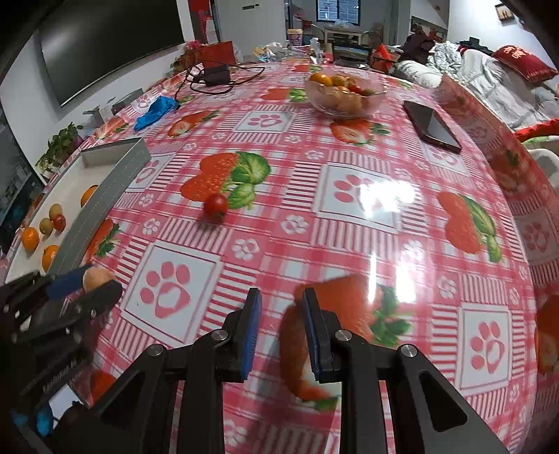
depth reading for the dark phone at 432,125	24.6 centimeters
distance camera to the loose cherry tomato at 216,207	15.8 centimeters
farthest of the surface at 233,130 and the surface at 147,223	The surface at 233,130
